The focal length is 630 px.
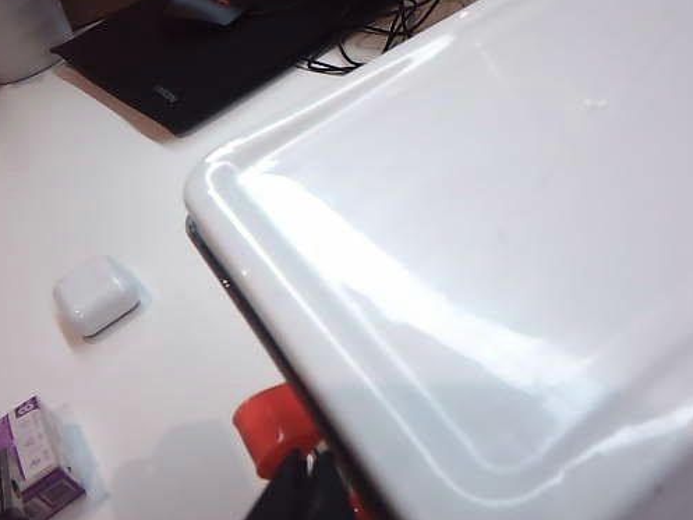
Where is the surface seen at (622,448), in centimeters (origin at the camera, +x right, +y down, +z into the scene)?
(3.6, 2.5, 8.4)

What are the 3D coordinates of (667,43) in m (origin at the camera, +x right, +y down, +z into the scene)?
(0.078, -0.053, 0.151)

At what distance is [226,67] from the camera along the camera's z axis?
585 mm

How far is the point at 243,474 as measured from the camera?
29.1 centimetres

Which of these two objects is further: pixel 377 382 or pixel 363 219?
pixel 363 219

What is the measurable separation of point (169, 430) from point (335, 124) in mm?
213

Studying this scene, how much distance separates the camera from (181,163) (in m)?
0.523

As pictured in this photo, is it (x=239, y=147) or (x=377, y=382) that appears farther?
(x=239, y=147)

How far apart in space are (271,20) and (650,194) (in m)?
0.590

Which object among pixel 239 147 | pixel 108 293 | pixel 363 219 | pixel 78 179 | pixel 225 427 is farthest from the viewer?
pixel 78 179

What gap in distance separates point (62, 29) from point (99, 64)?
19.3 centimetres

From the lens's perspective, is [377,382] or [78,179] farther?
[78,179]

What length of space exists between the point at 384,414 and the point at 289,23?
58.8 centimetres

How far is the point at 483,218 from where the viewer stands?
4.92 inches

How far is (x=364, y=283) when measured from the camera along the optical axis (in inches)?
4.77

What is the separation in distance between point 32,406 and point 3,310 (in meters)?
0.150

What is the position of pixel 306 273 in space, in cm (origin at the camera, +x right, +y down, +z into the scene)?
(-0.8, 0.3, 12.8)

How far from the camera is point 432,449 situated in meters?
0.093

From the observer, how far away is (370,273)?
4.84 inches

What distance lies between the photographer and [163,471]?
30.6 cm

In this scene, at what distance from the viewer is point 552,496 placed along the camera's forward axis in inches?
3.27

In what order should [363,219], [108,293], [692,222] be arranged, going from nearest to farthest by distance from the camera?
[692,222], [363,219], [108,293]

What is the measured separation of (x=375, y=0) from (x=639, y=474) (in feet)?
2.019
